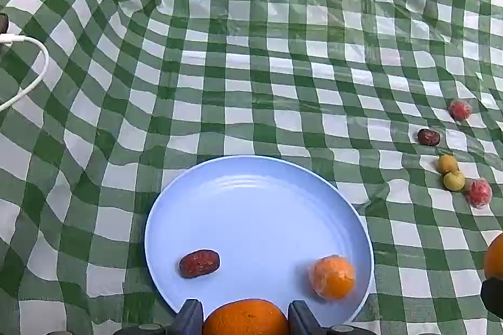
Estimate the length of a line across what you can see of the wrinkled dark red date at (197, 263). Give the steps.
Physical size ≈ 3.4 cm
Edges: (179, 268), (219, 258)
Size in the image = √((219 - 179)² + (268 - 258)²) = 41 px
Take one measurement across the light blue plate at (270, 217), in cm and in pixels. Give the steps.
Physical size ≈ 20.1 cm
Edges: (145, 229), (371, 247)
Size in the image = √((371 - 145)² + (247 - 229)²) = 227 px
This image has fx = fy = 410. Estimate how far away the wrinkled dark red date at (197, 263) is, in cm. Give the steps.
Distance from the camera = focal length × physical size / size in the image = 410 × 3.4 / 41 = 34.0 cm
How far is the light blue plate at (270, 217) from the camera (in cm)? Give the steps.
Distance from the camera = focal length × physical size / size in the image = 410 × 20.1 / 227 = 36.3 cm
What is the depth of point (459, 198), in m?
0.452
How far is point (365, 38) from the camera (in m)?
0.596
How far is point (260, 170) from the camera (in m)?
0.405
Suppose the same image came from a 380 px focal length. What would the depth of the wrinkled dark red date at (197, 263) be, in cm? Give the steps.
Distance from the camera = focal length × physical size / size in the image = 380 × 3.4 / 41 = 31.5 cm
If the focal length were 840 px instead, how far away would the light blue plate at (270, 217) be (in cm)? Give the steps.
Distance from the camera = focal length × physical size / size in the image = 840 × 20.1 / 227 = 74.4 cm
